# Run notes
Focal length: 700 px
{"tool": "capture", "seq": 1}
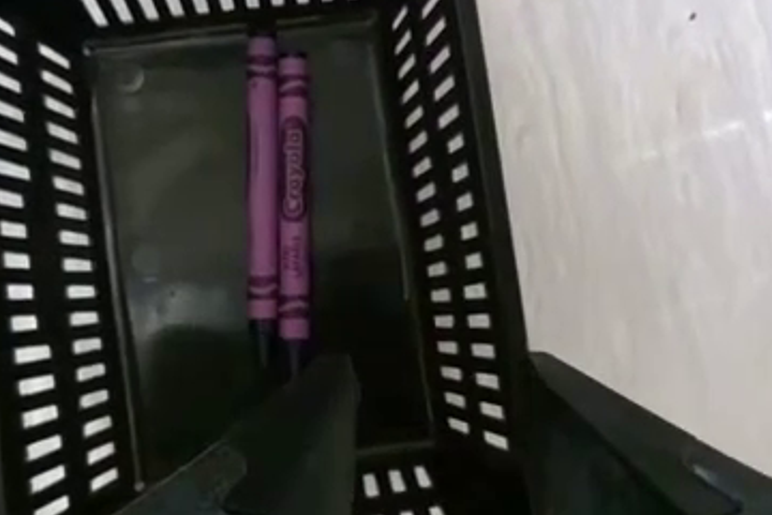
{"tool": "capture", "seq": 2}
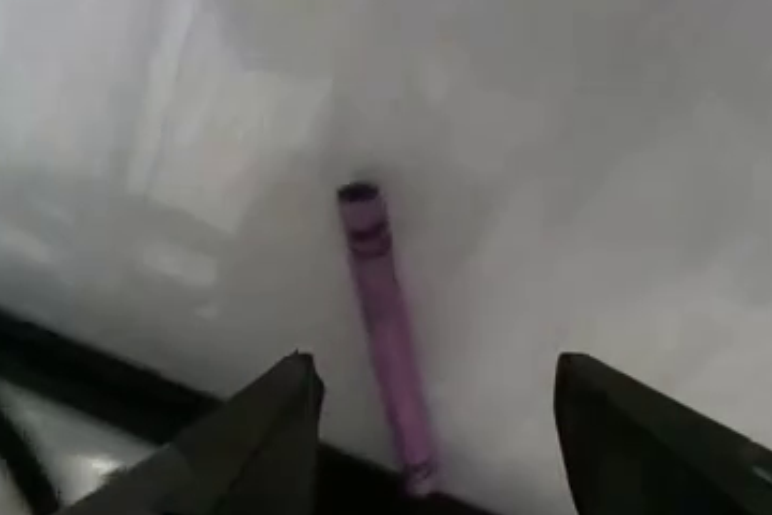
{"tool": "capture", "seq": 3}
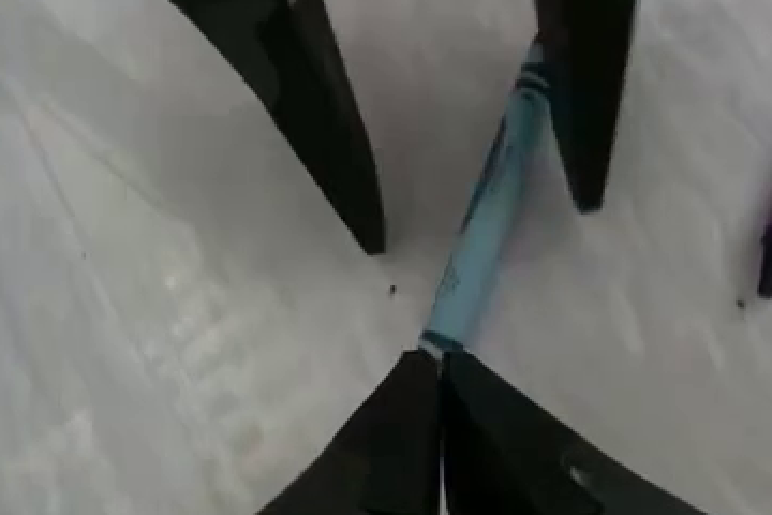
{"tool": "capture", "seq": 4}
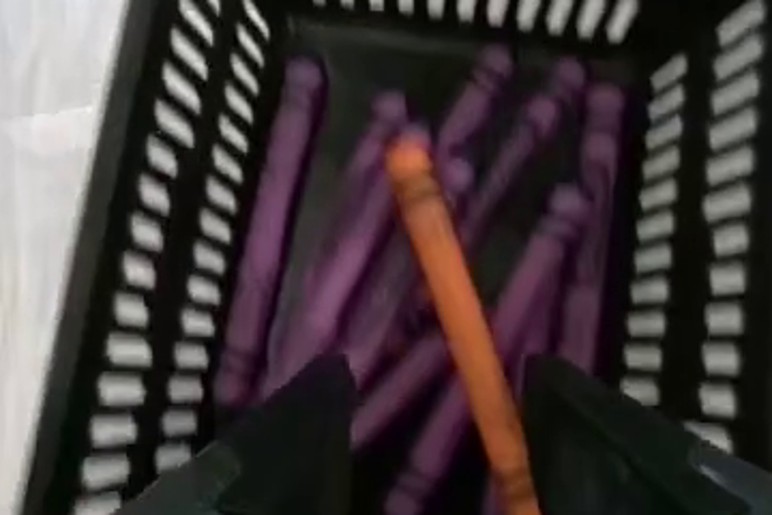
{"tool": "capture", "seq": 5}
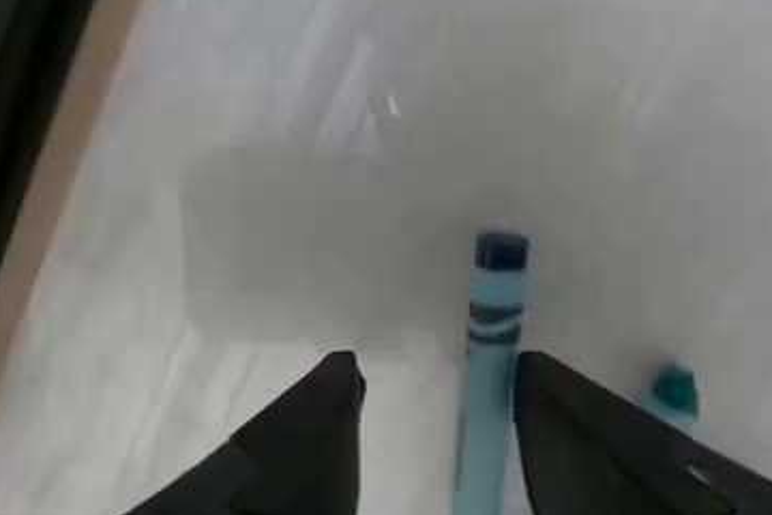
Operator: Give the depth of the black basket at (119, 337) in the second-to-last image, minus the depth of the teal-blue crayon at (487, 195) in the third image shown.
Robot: -2.7 centimeters
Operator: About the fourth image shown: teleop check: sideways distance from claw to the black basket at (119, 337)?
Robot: left by 5.4 centimeters
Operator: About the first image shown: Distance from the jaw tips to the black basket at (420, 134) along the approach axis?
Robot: ~9.0 centimeters
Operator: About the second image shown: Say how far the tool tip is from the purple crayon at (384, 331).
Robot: ~2.4 centimeters
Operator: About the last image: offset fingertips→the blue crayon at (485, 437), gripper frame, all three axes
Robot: right by 0.9 centimeters; down by 1.2 centimeters; forward by 0.4 centimeters
